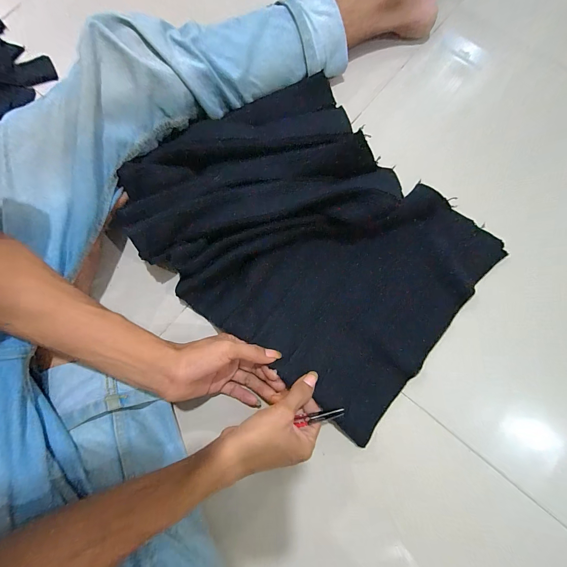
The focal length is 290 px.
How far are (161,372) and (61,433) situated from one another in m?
0.135

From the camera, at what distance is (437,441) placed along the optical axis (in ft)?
1.230

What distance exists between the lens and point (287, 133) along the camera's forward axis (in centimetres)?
42.2

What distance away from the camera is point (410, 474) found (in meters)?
0.361

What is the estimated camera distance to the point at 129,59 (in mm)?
328

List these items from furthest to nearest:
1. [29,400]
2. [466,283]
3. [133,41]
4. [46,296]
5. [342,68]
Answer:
[342,68], [466,283], [133,41], [29,400], [46,296]

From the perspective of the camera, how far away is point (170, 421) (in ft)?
1.280

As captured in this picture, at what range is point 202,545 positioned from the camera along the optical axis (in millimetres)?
302

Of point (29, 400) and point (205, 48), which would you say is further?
point (205, 48)

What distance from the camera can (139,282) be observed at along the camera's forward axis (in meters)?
0.410

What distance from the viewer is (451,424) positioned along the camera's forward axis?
38.1 cm

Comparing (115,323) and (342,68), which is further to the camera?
(342,68)

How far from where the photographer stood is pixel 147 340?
0.300 meters

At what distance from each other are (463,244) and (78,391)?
53.4 centimetres

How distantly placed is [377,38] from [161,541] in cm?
75.4

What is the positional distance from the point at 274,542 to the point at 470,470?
0.259 metres

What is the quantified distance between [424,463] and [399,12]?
2.221ft

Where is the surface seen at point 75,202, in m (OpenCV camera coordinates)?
(-0.246, -0.095, 0.344)

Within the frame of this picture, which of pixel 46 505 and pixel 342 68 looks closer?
pixel 46 505

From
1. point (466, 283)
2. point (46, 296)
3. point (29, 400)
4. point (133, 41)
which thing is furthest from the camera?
point (466, 283)

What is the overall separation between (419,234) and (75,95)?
1.499ft

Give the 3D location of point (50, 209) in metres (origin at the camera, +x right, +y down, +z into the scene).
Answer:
(-0.268, -0.085, 0.336)

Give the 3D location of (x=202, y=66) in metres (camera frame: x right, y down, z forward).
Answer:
(-0.102, -0.272, 0.365)
